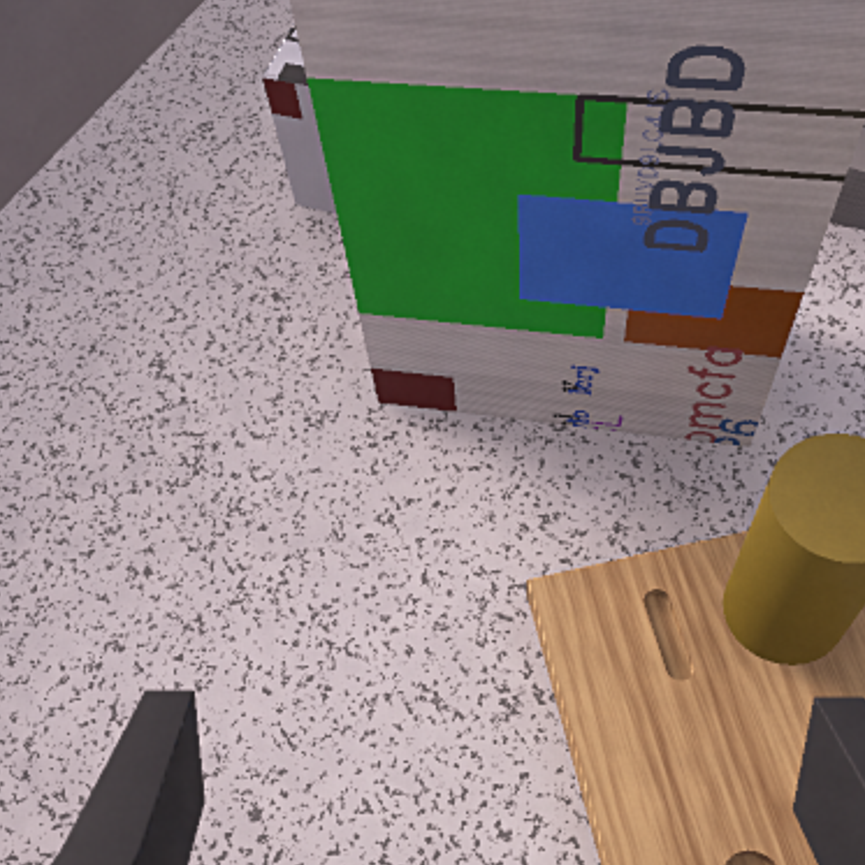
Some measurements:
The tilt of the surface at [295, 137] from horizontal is 90°.
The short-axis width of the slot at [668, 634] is 6 mm.
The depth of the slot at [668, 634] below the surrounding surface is 3 mm.
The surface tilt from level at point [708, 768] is 0°.
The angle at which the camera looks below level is 58°.
